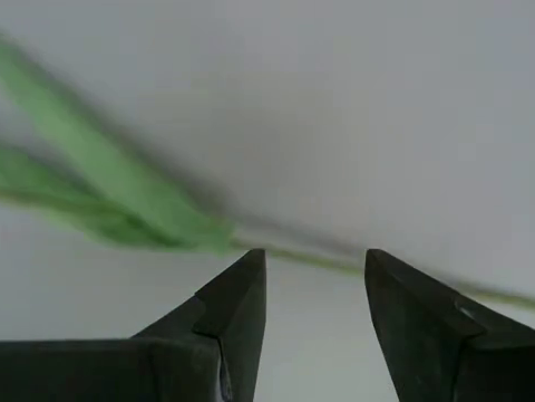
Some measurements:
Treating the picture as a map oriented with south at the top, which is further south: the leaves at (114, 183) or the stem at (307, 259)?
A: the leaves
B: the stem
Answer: A
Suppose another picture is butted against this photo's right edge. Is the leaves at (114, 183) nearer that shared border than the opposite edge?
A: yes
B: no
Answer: B
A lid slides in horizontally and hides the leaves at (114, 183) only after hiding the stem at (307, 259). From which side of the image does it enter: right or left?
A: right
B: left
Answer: A
